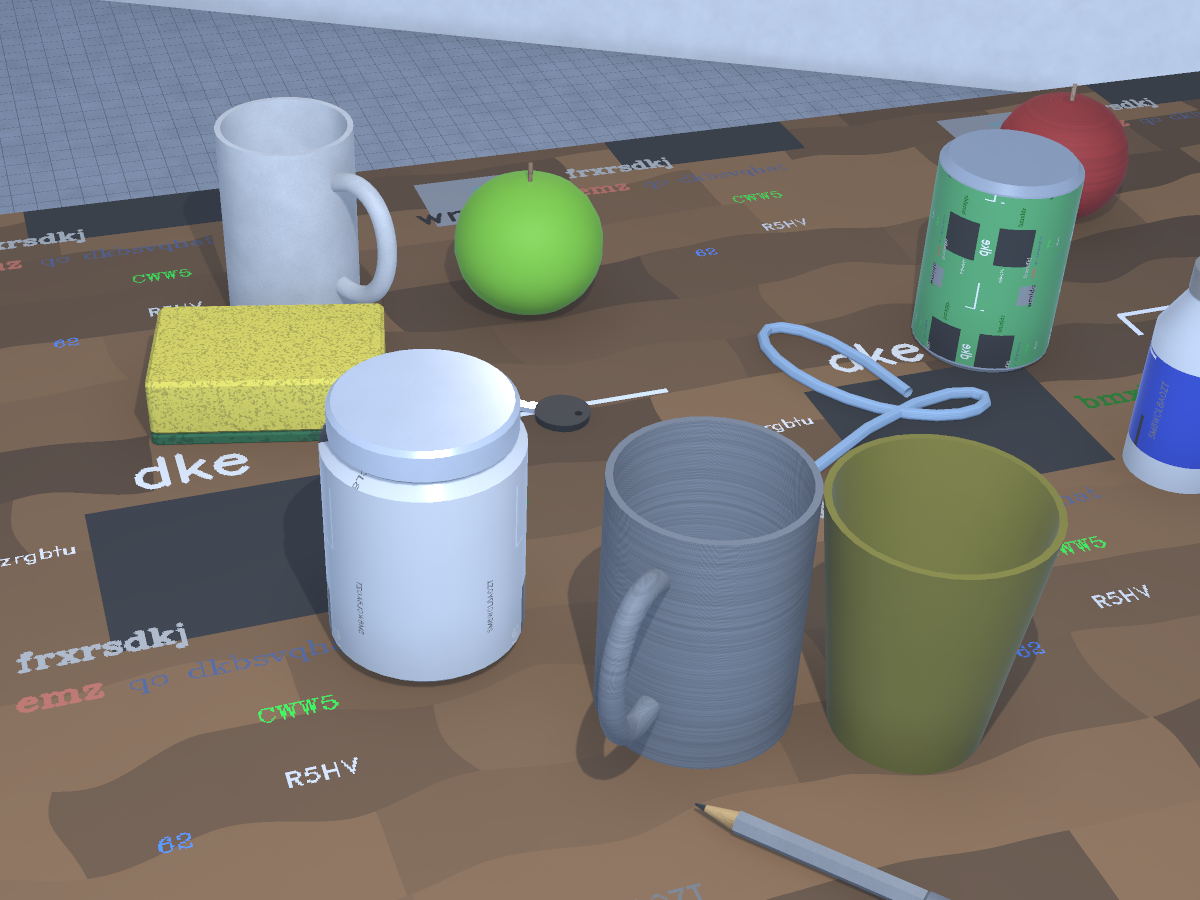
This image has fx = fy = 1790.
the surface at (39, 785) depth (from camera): 68.3cm.
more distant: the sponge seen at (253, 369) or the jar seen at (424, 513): The sponge.
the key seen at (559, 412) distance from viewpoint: 89.8cm.
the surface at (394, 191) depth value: 109.4cm.
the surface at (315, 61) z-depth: 342.9cm.
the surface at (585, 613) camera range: 77.9cm.
